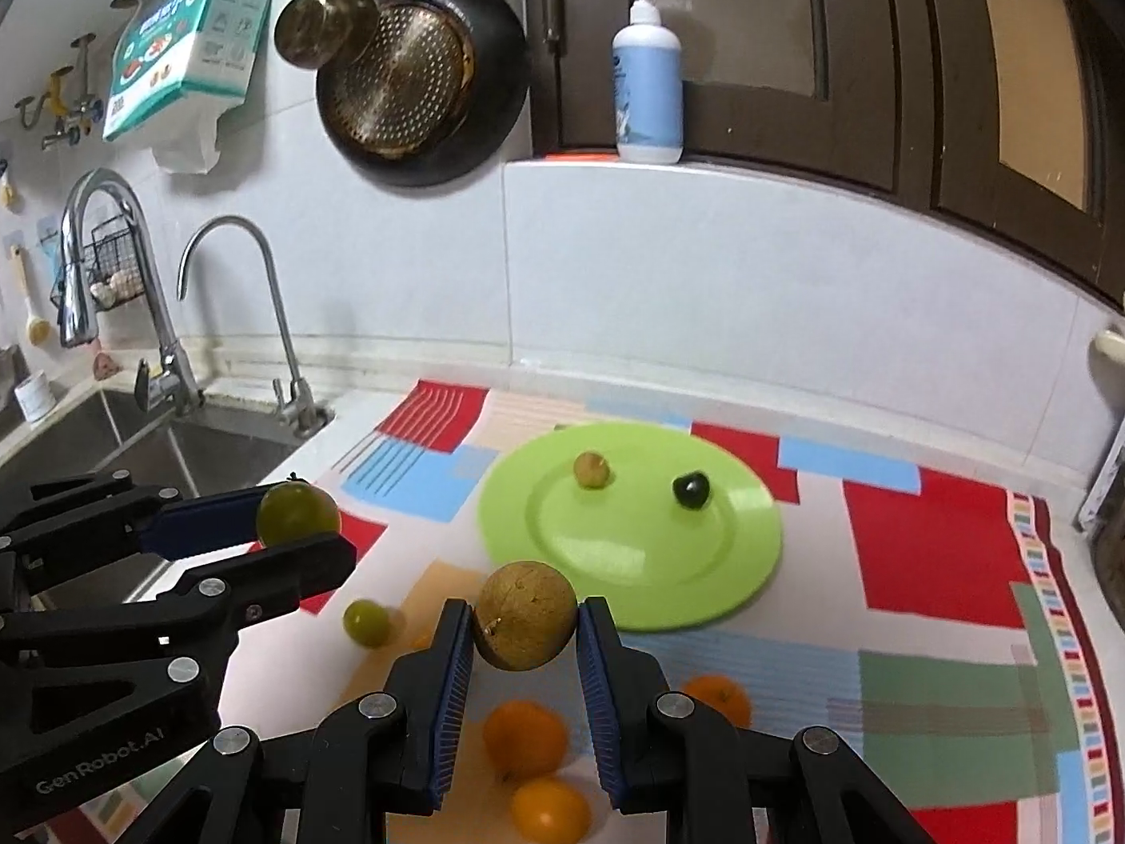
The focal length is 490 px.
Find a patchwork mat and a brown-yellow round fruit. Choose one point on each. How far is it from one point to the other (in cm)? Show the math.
Patchwork mat: at (933, 536), depth ≈ 31.8 cm
Brown-yellow round fruit: at (527, 614), depth ≈ 10.9 cm
Offset in the image plane ≈ 35.6 cm
Depth offset = 31.8 - 10.9 = 20.9 cm
Straight-line distance = √(offset in the image plane² + depth offset²) = √(35.6² + 20.9²) = 41.3 cm
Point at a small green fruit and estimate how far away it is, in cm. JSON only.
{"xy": [367, 622], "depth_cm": 27.2}
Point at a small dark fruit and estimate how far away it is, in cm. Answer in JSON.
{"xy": [691, 487], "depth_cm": 35.5}
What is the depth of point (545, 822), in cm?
17.2
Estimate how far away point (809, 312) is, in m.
0.36
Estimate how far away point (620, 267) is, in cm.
40.7
